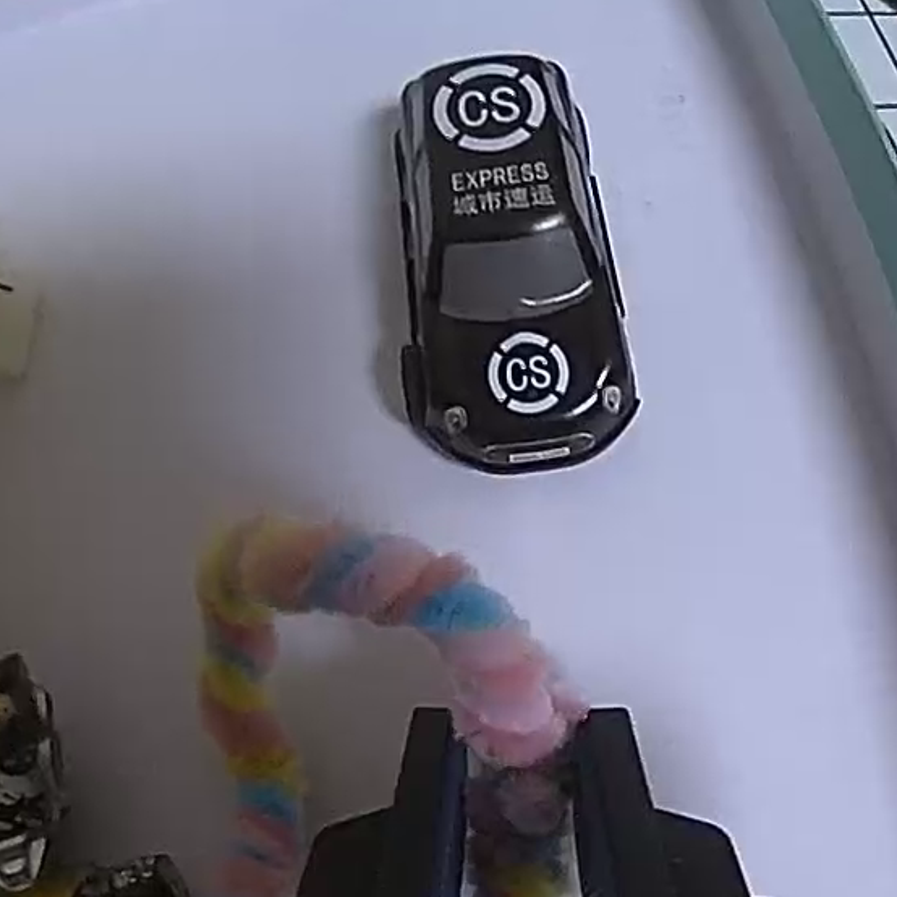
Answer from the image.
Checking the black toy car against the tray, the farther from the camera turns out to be the tray.
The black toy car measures 30 millimetres across.
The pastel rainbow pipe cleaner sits 114 millimetres from the camera.
